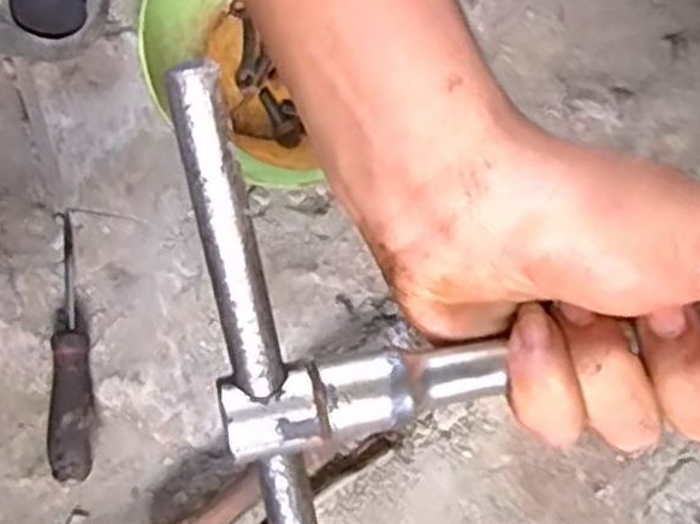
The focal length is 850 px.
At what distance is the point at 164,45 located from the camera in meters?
0.584

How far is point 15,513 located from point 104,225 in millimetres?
201

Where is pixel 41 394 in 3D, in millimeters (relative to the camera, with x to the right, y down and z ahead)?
(-212, 91, 575)

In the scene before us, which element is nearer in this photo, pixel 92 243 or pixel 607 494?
pixel 92 243

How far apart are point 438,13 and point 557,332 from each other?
0.311 feet

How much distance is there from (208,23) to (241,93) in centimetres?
6.0

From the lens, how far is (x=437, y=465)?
0.632 meters

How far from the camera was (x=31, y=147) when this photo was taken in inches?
23.22

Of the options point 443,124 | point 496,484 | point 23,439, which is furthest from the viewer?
point 496,484

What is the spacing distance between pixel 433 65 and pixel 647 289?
0.261 feet

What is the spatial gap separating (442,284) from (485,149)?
39 mm

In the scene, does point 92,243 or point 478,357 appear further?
point 92,243

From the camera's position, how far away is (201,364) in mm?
600

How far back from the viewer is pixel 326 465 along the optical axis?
0.604 m

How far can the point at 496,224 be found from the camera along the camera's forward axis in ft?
0.755

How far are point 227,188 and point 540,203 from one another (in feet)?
0.263

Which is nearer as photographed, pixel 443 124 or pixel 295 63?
pixel 443 124

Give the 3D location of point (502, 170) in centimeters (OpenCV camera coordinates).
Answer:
(3.9, -2.5, 22.9)

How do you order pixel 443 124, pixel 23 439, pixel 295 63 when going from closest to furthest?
pixel 443 124 < pixel 295 63 < pixel 23 439

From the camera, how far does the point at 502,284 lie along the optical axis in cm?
23.9

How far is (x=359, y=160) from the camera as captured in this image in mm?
250

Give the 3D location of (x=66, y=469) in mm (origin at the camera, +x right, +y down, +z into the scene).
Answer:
(-183, 133, 546)

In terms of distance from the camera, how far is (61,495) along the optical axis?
1.871 feet
